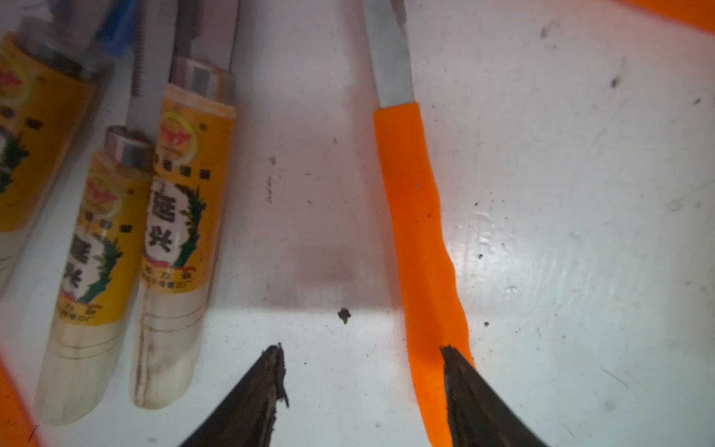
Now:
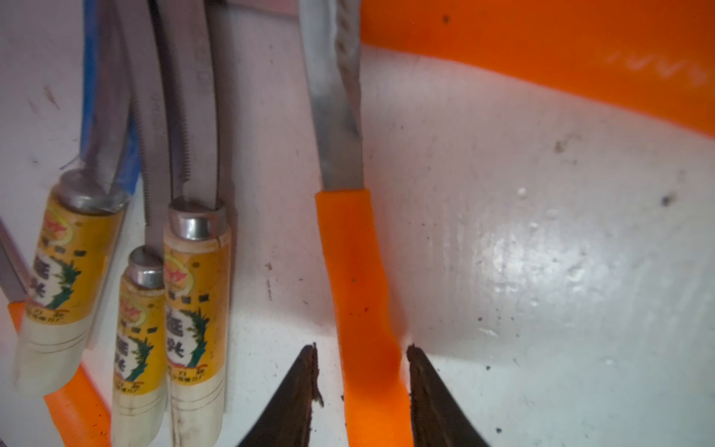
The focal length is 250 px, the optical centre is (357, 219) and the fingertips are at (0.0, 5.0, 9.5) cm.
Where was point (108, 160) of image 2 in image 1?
[92, 7]
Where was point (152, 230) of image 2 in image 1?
[140, 102]
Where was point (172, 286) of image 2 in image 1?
[170, 152]
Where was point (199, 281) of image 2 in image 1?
[203, 150]
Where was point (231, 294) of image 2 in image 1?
[226, 195]
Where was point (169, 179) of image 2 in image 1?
[174, 33]
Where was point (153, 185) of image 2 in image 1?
[151, 41]
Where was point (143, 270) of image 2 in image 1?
[127, 143]
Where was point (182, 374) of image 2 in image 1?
[165, 276]
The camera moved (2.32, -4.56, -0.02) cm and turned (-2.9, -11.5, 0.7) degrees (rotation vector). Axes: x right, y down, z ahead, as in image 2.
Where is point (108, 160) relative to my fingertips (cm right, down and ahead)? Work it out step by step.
Same point in image 1: (92, 7)
Lens distortion: small
Without the rotation = (92, 7) rotated by (2.9, 11.5, -0.7) degrees = (171, 25)
Parallax in y = 25 - 160 = -135 px
Pixels from centre = 25 - 219 = -194 px
Depth = (focal length * move down - pixels from centre * move ahead) / parallax = (250 * (-4.56) - (-194) * (-0.02)) / (-135) = (-1140 - 3.88) / (-135) = -1143.88 / (-135) = 8.5 cm
Right of the camera = (x - centre x) * depth / focal length = (108 - 357) * 8.5 / 250 = -8.5 cm
Down from the camera = (y - centre y) * depth / focal length = (160 - 219) * 8.5 / 250 = -2.0 cm
From the fingertips = (right, down, depth) - fingertips = (-8.5, -2.0, 8.5) - (0.0, 5.0, 9.5) = (-8.5, -7.0, -1.0) cm
Between the fingers? no
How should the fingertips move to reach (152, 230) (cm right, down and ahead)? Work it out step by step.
Same point in image 1: (140, 102)
Lens distortion: small
Without the rotation = (140, 102) rotated by (2.9, 11.5, -0.7) degrees = (211, 105)
Parallax in y = 105 - 230 = -125 px
Pixels from centre = 105 - 219 = -114 px
Depth = (focal length * move down - pixels from centre * move ahead) / parallax = (250 * (-4.56) - (-114) * (-0.02)) / (-125) = (-1140 - 2.28) / (-125) = -1142.28 / (-125) = 9.1 cm
Right of the camera = (x - centre x) * depth / focal length = (152 - 357) * 9.1 / 250 = -7.5 cm
Down from the camera = (y - centre y) * depth / focal length = (230 - 219) * 9.1 / 250 = 0.4 cm
From the fingertips = (right, down, depth) - fingertips = (-7.5, 0.4, 9.1) - (0.0, 5.0, 9.5) = (-7.5, -4.6, -0.4) cm
Between the fingers? no
